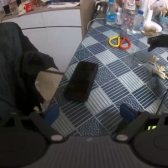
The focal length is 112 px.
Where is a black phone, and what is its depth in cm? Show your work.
Pixel: (81, 81)
Opposite edges: (70, 78), (92, 85)
Size in pixels = √((92 - 70)² + (85 - 78)²) = 23 px
Physical size ≈ 7.9 cm
Depth = focal length × physical size / size in pixels = 112 × 7.9 / 23 = 38.5 cm
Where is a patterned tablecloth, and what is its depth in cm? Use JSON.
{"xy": [118, 78], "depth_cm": 37.9}
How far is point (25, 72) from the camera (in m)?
0.355
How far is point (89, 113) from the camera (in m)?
0.308
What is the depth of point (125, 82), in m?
0.368
